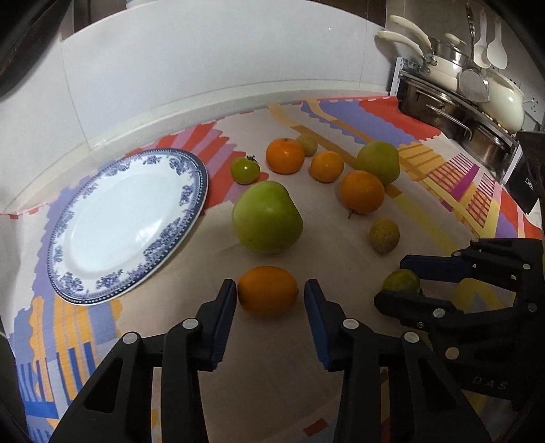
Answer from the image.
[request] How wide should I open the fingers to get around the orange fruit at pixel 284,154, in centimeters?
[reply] roughly 4.1 cm
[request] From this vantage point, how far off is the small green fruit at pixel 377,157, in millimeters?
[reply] Maybe 181 mm.
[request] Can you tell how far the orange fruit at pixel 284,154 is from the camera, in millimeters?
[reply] 198 mm, roughly.
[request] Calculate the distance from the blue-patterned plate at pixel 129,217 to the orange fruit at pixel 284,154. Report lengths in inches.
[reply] Just about 6.7 in.
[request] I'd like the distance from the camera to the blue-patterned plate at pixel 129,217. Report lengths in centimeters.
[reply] 17.7 cm.
